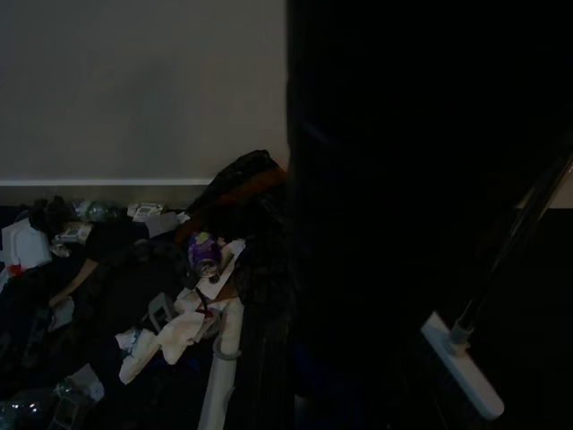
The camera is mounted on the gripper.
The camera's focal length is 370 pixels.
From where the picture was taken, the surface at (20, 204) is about 0.611 m away.
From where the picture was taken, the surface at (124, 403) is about 0.407 m away.
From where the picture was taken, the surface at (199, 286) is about 0.465 m away.
